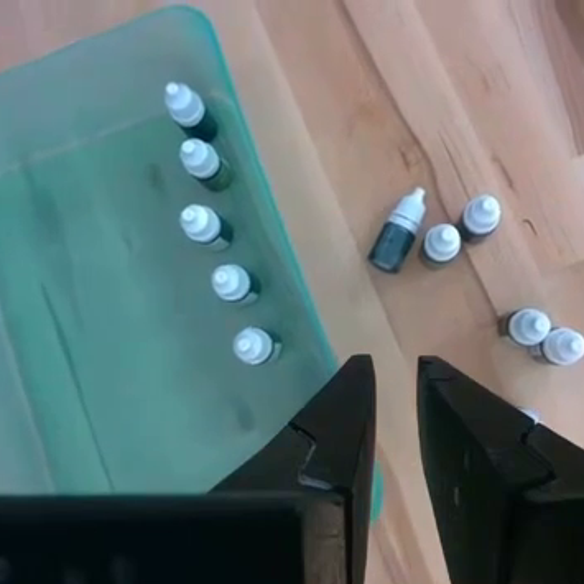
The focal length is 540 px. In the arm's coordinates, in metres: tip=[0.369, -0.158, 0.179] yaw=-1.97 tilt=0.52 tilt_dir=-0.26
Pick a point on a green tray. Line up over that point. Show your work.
Green tray: pixel (63, 413)
Spot straight below the gripper: (400, 378)
Error right in the image ≈ -0.189 m
Error up in the image ≈ -0.021 m
Image right, in the arm's axes = (cos(yaw), sin(yaw)) = (cos(-1.97), sin(-1.97)) = (-0.389, -0.921)
Image up, in the arm's axes = (-sin(yaw), cos(yaw)) = (0.921, -0.389)
Move = error right · image right + error up · image up = -0.189 · (-0.389, -0.921) + (-0.021) · (0.921, -0.389) = (0.054, 0.182) m
Goal = tip + move = (0.369, -0.158) + (0.054, 0.182) = (0.423, 0.024) m
Length of the move = √(0.054² + 0.182²) = 0.190 m
Already lined up (within 0.02 m)? 0.190 ≥ 0.02, so no
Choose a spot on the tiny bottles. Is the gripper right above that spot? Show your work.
Tiny bottles: pixel (440, 241)
Spot straight below the gripper: (400, 378)
Error right in the image ≈ 0.020 m
Error up in the image ≈ 0.067 m
Image right, in the arm's axes = (cos(yaw), sin(yaw)) = (cos(-1.97), sin(-1.97)) = (-0.389, -0.921)
Image up, in the arm's axes = (-sin(yaw), cos(yaw)) = (0.921, -0.389)
Move = error right · image right + error up · image up = 0.020 · (-0.389, -0.921) + 0.067 · (0.921, -0.389) = (0.054, -0.044) m
Goal = tip + move = (0.369, -0.158) + (0.054, -0.044) = (0.423, -0.202) m
Length of the move = √(0.054² + (-0.044)²) = 0.070 m
Lined up (within 0.02 m)? 0.070 ≥ 0.02, so no
